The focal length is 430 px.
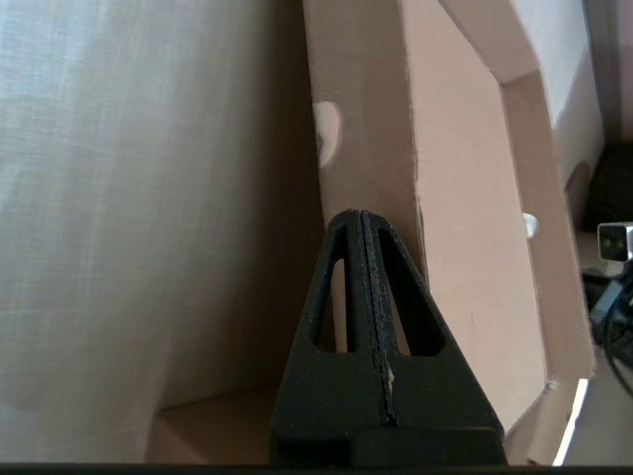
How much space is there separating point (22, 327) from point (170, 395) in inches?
2.90

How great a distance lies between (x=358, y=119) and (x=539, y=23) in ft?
1.619

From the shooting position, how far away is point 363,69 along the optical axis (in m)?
0.154

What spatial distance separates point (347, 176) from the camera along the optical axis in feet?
0.502

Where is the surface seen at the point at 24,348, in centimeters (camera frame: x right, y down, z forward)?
(-10.6, 4.0, 15.4)

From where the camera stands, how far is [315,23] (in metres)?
0.172

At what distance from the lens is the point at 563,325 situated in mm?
351

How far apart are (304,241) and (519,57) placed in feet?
0.802

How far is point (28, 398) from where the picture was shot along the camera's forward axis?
15.7cm

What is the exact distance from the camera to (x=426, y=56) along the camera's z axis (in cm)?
25.5

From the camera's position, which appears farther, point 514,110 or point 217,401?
point 514,110

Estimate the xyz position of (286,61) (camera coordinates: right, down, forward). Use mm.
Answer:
(-16, -93, 227)

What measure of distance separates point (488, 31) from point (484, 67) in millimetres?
31

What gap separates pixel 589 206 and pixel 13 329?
1.077 meters

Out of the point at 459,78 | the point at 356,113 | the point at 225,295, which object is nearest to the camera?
the point at 356,113

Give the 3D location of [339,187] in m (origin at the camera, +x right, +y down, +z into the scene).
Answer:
(0.008, -0.018, 0.155)

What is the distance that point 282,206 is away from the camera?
0.238 m

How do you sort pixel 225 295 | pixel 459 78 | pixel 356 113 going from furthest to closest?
1. pixel 459 78
2. pixel 225 295
3. pixel 356 113

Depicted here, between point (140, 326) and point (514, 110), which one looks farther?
point (514, 110)

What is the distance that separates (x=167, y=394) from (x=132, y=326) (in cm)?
4.1

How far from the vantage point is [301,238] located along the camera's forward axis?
252mm

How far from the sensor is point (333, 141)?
161mm

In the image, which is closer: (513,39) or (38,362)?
(38,362)
